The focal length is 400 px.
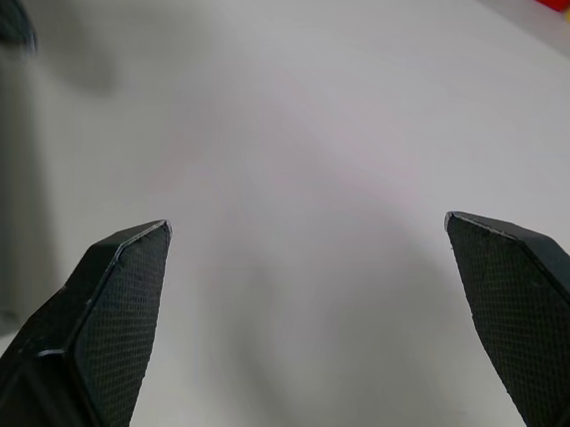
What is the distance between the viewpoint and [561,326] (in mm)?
64

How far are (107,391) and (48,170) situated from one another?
0.157 m

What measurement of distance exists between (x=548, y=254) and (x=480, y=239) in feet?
0.054

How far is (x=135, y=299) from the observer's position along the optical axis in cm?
7.6

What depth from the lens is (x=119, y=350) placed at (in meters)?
0.068

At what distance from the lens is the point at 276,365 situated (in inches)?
5.81

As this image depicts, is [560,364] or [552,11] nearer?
[560,364]

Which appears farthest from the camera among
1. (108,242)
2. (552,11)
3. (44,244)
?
(552,11)

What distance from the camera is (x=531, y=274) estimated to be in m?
0.071

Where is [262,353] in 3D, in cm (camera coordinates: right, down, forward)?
(-0.9, 5.3, 14.9)

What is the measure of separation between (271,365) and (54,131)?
161mm

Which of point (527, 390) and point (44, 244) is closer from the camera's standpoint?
point (527, 390)

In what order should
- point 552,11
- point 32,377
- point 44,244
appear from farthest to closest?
point 552,11
point 44,244
point 32,377

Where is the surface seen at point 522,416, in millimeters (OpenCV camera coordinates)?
(43, 37, 73)

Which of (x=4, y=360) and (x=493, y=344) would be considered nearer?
(x=4, y=360)

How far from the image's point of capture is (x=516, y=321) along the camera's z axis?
7.4 cm

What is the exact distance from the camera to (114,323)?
2.64 inches

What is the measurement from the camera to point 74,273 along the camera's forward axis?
6.7 cm

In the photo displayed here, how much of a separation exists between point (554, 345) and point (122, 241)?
78 mm

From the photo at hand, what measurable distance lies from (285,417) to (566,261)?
103 millimetres

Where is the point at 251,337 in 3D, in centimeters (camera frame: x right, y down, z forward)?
(-1.3, 4.8, 15.1)

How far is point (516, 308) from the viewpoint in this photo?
0.074m
